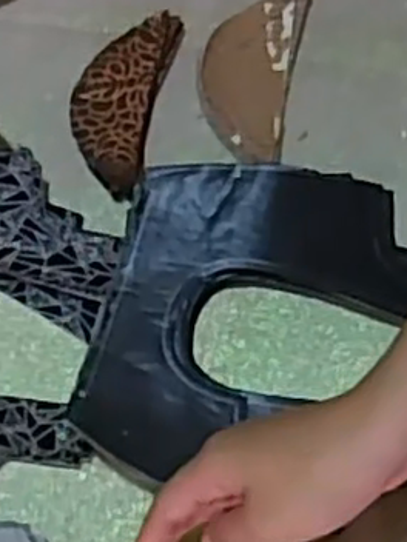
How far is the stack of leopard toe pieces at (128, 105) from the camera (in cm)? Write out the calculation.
Edges: (165, 9), (110, 194)
Real size ≈ 11.7 cm
Size in pixels = √((165 - 110)² + (194 - 9)²) = 193 px
Focal length ≈ 1010 px
Distance = focal length · real size / size in pixels = 1010 · 11.7 / 193 = 61.2 cm
